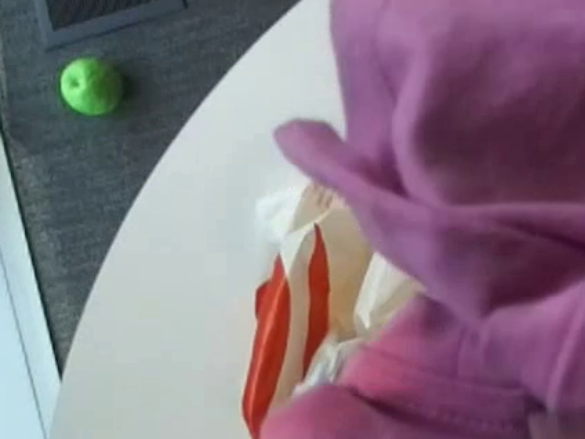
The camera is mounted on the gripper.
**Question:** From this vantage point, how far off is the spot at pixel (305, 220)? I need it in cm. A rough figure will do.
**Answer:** About 59 cm.

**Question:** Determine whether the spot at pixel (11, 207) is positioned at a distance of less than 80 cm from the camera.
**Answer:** Nope.

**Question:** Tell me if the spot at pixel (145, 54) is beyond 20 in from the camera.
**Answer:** Yep.

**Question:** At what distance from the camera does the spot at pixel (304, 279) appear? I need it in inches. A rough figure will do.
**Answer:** About 21 in.

